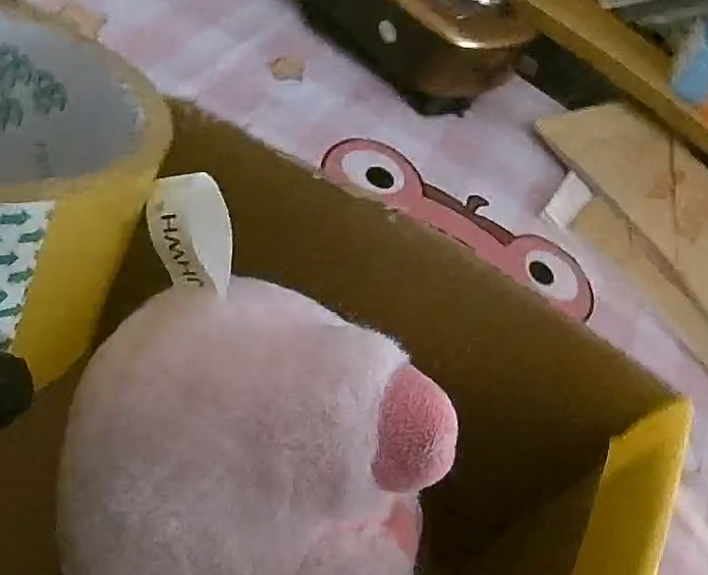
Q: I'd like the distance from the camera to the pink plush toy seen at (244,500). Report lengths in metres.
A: 0.099 metres.
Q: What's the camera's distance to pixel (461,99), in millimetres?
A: 407 millimetres.
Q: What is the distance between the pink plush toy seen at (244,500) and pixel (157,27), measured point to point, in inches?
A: 13.2 inches.
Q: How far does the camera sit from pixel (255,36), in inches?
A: 15.6 inches.
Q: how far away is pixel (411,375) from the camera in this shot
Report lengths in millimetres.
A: 104 millimetres.
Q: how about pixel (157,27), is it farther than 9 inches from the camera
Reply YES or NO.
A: YES.
